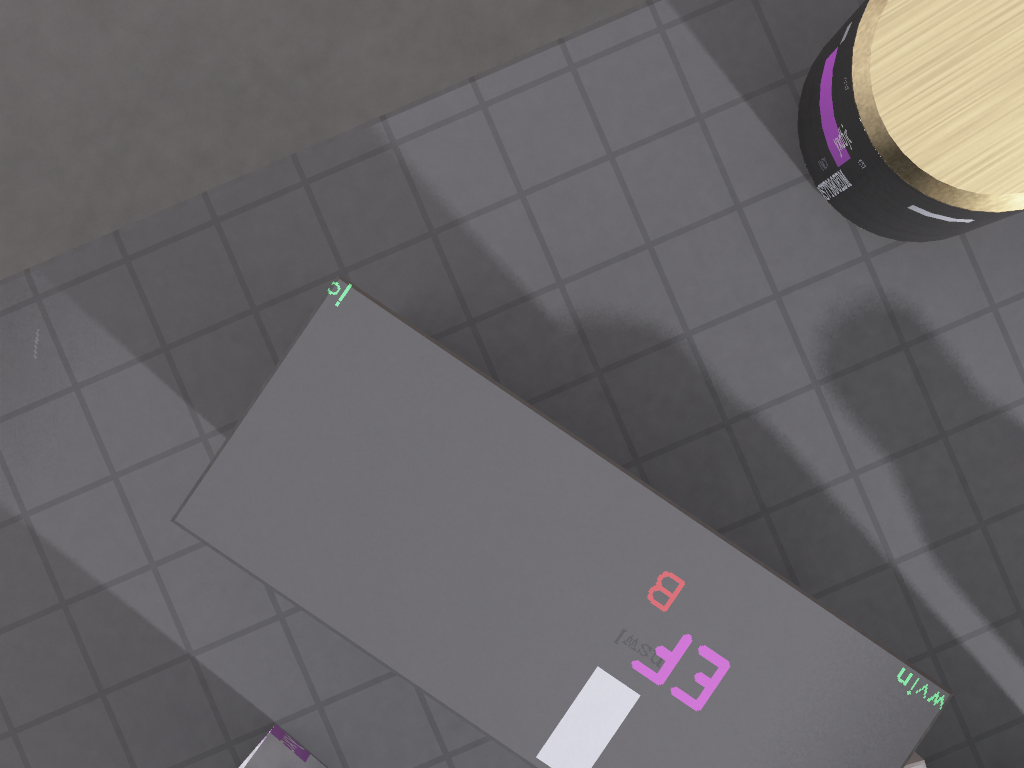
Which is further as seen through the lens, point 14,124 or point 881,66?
point 14,124

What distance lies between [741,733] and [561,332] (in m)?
0.223

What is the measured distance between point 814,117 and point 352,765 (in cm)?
24.2

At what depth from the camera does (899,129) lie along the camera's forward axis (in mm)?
530

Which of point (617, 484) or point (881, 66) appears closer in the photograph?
point (617, 484)

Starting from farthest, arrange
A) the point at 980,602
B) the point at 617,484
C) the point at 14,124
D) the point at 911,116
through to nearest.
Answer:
1. the point at 14,124
2. the point at 980,602
3. the point at 911,116
4. the point at 617,484

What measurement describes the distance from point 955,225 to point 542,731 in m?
0.216

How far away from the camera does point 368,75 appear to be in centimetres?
133.5

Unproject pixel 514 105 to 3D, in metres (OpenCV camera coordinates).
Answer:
(0.001, -0.087, 0.641)

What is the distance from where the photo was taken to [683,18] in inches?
25.23

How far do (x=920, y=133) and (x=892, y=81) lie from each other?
0.015m

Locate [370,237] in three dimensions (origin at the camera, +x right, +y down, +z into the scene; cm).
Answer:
(-4.4, -4.5, 64.0)

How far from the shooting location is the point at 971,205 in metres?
0.533

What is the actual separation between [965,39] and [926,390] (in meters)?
0.143

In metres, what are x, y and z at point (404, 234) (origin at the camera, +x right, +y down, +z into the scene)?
(-0.033, -0.046, 0.640)

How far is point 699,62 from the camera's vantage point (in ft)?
2.102

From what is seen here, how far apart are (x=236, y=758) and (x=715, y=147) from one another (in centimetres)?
24.1

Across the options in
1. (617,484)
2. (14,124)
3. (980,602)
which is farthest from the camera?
(14,124)

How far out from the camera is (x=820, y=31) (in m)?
0.641

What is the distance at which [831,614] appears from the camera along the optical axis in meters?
0.439

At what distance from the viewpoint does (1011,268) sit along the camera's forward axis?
0.640 metres

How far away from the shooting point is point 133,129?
4.379 feet
